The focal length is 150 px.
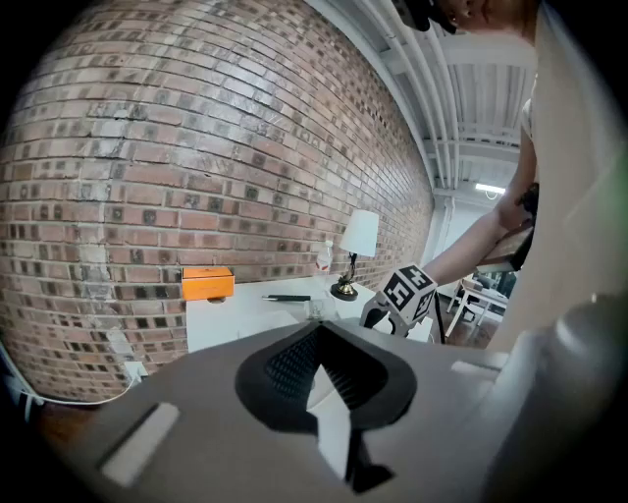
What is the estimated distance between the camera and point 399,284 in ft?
0.74

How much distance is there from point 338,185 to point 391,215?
2.983 feet

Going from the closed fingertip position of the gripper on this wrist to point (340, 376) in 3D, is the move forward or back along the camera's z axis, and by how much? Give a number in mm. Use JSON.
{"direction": "back", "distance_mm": 32}

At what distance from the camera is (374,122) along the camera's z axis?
2.837 ft

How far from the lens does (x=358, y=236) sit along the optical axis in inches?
22.34

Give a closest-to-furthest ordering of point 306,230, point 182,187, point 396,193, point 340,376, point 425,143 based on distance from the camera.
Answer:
point 340,376 < point 182,187 < point 306,230 < point 396,193 < point 425,143

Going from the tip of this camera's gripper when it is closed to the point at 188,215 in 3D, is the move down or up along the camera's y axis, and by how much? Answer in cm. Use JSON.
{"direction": "up", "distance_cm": 16.1}

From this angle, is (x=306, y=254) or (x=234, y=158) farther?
(x=306, y=254)

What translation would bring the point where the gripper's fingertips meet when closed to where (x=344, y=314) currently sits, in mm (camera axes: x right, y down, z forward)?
(103, 185, 409)

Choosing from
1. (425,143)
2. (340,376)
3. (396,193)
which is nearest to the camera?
(340,376)

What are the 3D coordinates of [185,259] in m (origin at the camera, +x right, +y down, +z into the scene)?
(-0.414, 0.029, 0.387)

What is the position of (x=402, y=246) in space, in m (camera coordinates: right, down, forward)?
(1.290, -0.070, 1.991)

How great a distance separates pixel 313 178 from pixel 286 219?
238 millimetres

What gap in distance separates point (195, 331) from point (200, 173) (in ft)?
1.45

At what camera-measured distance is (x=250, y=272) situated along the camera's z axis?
0.56 m

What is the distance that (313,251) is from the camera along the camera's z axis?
766 mm

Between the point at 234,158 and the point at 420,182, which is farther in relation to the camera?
the point at 420,182

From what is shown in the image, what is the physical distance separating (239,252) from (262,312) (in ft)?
0.77

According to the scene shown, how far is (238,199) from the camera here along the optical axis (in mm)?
460

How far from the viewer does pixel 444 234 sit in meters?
3.49

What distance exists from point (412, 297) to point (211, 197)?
1.884 feet

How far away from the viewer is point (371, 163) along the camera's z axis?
0.95 meters

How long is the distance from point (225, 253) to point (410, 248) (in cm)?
284.5

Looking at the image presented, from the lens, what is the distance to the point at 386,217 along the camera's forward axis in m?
1.33

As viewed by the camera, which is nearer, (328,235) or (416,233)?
(328,235)

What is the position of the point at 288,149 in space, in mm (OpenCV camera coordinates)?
(-105, -410, 527)

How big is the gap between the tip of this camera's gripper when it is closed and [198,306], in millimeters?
436
